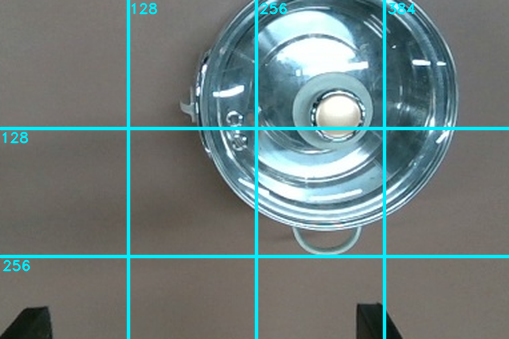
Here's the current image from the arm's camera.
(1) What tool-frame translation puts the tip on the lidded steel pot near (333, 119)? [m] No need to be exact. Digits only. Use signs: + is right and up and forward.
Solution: (0.09, 0.03, 0.27)
